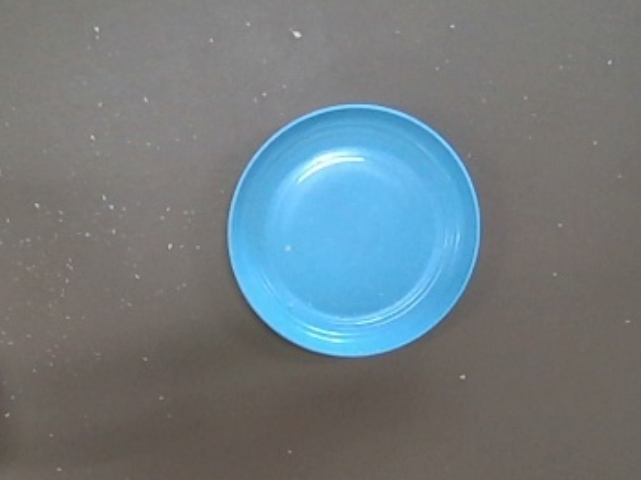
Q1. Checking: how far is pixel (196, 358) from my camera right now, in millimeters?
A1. approximately 580 millimeters

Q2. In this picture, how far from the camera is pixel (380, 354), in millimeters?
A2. approximately 599 millimeters

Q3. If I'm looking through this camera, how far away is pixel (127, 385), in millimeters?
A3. approximately 575 millimeters

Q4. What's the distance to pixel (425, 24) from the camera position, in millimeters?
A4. approximately 579 millimeters

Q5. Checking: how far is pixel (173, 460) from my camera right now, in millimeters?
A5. approximately 585 millimeters

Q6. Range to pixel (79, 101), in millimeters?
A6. approximately 550 millimeters

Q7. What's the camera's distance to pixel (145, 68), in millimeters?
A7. approximately 554 millimeters

